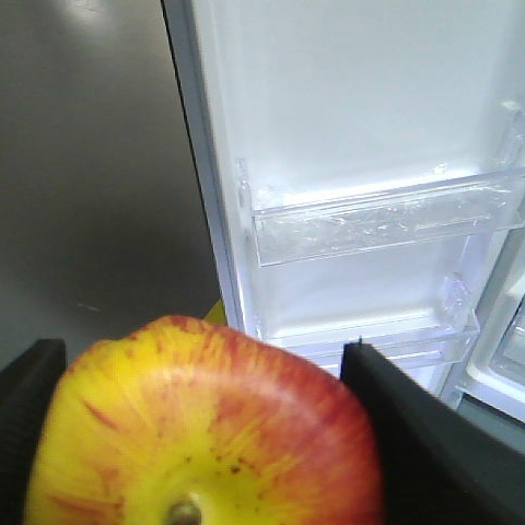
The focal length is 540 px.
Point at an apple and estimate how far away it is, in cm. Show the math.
Position in the image: (184, 421)
Endpoints: (46, 420), (368, 420)
Size in the image = 368 − 46 = 322 px
True size ≈ 5.2 cm
Distance = focal length × true size ÷ size in the image = 540 × 5.2 ÷ 322 = 8.7 cm
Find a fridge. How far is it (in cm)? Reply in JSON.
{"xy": [376, 166], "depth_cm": 56.7}
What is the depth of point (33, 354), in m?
0.106
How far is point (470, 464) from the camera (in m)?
0.074
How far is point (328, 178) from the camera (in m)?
0.571
